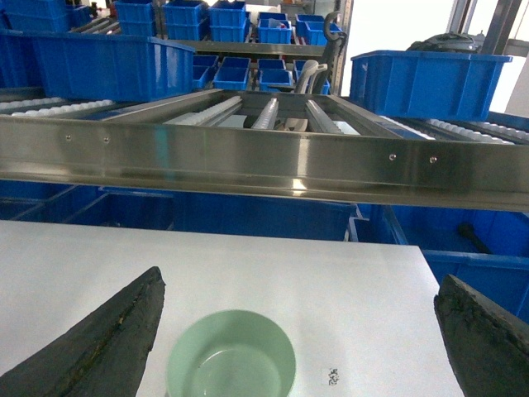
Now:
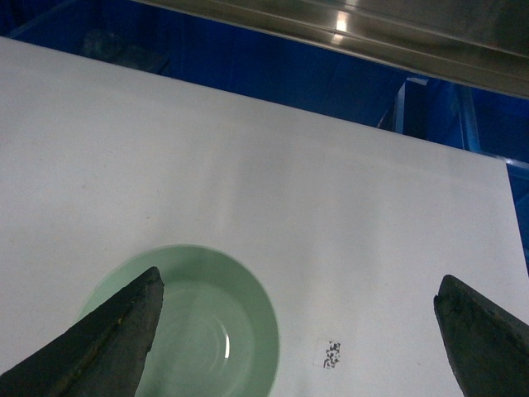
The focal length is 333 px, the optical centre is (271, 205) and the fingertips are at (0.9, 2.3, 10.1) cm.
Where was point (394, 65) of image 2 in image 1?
[339, 201]
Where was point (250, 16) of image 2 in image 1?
[229, 188]
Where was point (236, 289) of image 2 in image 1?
[259, 343]
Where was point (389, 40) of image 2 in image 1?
[336, 189]
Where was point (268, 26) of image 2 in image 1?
[243, 191]
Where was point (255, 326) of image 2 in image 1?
[277, 363]
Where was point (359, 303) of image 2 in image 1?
[344, 343]
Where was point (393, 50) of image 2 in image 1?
[340, 194]
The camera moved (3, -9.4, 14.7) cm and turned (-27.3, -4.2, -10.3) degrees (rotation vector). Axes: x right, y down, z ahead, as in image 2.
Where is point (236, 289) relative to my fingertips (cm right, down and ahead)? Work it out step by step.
Match in image 1: (259, 343)
Lens distortion: small
With the camera's turn undone = (259, 343) rotated by (27.3, 4.2, 10.3) degrees = (275, 176)
Parallax in y = 176 - 289 = -113 px
Pixels from centre = 176 - 205 = -29 px
Depth = (focal length * move down - pixels from centre * move ahead) / parallax = (333 * (-9.4) - (-29) * 14.7) / (-113) = (-3130.2 - (-426.3)) / (-113) = -2703.9 / (-113) = 23.9 cm
Right of the camera = (x - centre x) * depth / focal length = (236 - 271) * 23.9 / 333 = -2.5 cm
Down from the camera = (y - centre y) * depth / focal length = (289 - 205) * 23.9 / 333 = 6.0 cm
From the fingertips = (right, down, depth) - fingertips = (-2.5, 6.0, 23.9) - (0.9, 2.3, 10.1) = (-3.4, 3.7, 13.8) cm
Between the fingers? no
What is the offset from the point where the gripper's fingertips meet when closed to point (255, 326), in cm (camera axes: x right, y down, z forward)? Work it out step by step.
Match in image 1: (277, 363)
Lens distortion: small
With the camera's turn undone = (277, 363) rotated by (27.3, 4.2, 10.3) degrees = (288, 195)
Parallax in y = 195 - 326 = -131 px
Pixels from centre = 195 - 205 = -10 px
Depth = (focal length * move down - pixels from centre * move ahead) / parallax = (333 * (-9.4) - (-10) * 14.7) / (-131) = (-3130.2 - (-147)) / (-131) = -2983.2 / (-131) = 22.8 cm
Right of the camera = (x - centre x) * depth / focal length = (255 - 271) * 22.8 / 333 = -1.1 cm
Down from the camera = (y - centre y) * depth / focal length = (326 - 205) * 22.8 / 333 = 8.3 cm
From the fingertips = (right, down, depth) - fingertips = (-1.1, 8.3, 22.8) - (0.9, 2.3, 10.1) = (-2.0, 6.0, 12.7) cm
Between the fingers? no
